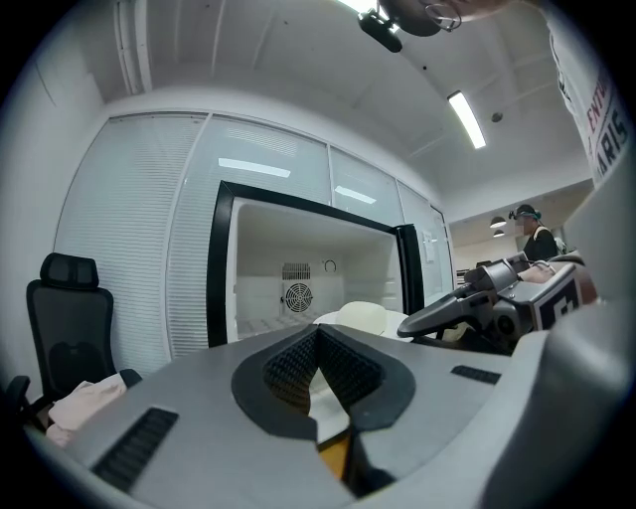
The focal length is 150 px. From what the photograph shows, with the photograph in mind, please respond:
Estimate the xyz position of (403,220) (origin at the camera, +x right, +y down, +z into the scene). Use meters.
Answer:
(1.048, -0.400, 1.658)

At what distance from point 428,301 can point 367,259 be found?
5.168 feet

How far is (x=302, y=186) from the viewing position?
102.8 centimetres

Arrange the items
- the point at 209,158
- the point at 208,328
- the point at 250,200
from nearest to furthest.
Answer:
the point at 208,328 → the point at 250,200 → the point at 209,158

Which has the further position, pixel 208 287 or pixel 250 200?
pixel 250 200

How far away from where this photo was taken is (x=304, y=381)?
83 millimetres

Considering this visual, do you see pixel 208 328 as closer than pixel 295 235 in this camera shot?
Yes

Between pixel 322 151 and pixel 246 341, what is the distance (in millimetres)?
1502

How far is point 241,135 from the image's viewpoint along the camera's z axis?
864mm

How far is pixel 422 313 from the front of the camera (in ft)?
0.474

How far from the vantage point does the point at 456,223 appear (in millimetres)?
2669

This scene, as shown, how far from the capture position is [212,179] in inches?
28.86

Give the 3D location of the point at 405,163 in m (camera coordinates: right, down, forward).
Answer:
(1.503, -1.530, 2.120)

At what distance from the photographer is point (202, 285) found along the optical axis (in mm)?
644

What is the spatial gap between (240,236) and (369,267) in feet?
1.096

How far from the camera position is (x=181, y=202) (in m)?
0.635

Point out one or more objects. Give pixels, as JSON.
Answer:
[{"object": "plate", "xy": [394, 323]}]

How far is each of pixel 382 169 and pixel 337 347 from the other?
6.750ft
